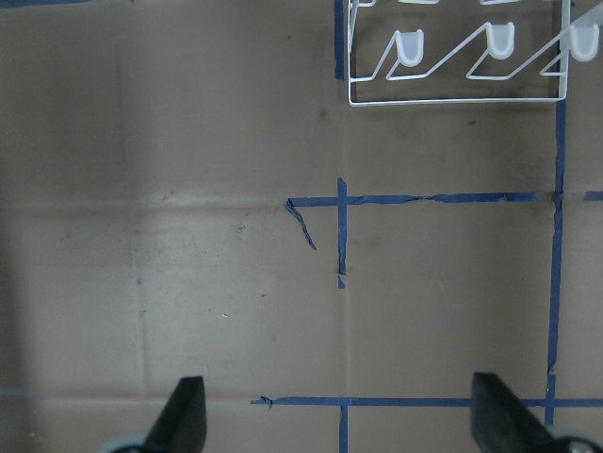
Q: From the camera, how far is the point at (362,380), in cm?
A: 52.2
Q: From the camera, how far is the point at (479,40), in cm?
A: 47.0
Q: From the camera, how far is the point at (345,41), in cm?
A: 48.0
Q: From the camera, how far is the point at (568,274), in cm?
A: 49.1
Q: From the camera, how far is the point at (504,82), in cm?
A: 47.4
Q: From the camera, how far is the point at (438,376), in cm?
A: 51.5
